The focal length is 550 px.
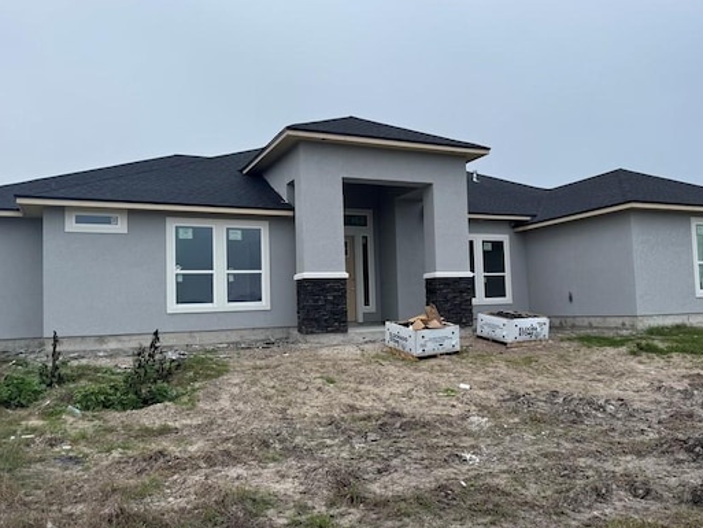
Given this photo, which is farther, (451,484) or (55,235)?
(55,235)

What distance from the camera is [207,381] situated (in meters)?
8.50

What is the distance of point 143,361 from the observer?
929 centimetres

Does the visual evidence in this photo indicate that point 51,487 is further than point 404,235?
No

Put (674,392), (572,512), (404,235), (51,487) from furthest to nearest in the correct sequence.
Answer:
(404,235)
(674,392)
(51,487)
(572,512)

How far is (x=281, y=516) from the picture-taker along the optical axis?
3.90m

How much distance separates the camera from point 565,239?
1574cm

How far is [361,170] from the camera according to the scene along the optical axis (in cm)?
1280

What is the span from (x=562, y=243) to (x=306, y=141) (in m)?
8.32

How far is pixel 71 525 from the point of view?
371 cm

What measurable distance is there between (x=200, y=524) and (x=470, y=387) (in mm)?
5347

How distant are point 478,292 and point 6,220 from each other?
41.1 ft

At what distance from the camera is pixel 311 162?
12416 millimetres

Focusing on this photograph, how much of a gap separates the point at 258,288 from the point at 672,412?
9157 mm

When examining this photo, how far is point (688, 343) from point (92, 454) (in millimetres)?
11635

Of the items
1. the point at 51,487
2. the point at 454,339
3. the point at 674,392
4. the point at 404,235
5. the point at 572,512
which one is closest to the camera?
the point at 572,512

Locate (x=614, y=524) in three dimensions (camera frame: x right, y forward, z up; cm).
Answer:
(174, 354, -172)

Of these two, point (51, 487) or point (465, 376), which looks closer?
point (51, 487)

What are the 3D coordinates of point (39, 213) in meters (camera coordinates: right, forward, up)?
(-7.05, 12.79, 1.15)

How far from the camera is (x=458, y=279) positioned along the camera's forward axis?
44.0ft

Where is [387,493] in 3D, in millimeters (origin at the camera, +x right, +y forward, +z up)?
(280, 4233, -1772)

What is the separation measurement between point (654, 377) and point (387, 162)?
7.33 m

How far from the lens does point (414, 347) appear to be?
10.5m
